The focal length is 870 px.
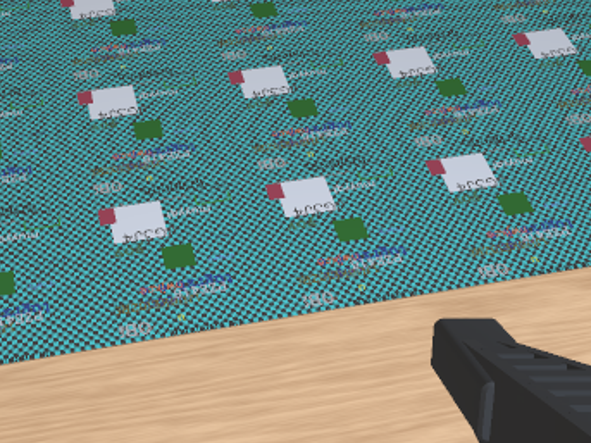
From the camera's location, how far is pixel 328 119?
170.1cm

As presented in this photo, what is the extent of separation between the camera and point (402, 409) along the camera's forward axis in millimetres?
566

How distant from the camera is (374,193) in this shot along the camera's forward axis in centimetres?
159.5

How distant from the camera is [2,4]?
182.9cm

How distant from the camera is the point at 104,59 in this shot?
5.740ft

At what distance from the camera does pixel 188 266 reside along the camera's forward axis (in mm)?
1452

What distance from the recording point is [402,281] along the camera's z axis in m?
1.480

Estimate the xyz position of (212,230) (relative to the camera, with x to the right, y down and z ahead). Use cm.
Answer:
(-14.3, 1.5, 150.5)

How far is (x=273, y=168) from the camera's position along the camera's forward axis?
1610mm

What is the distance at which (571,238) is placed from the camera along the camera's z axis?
157.6 centimetres
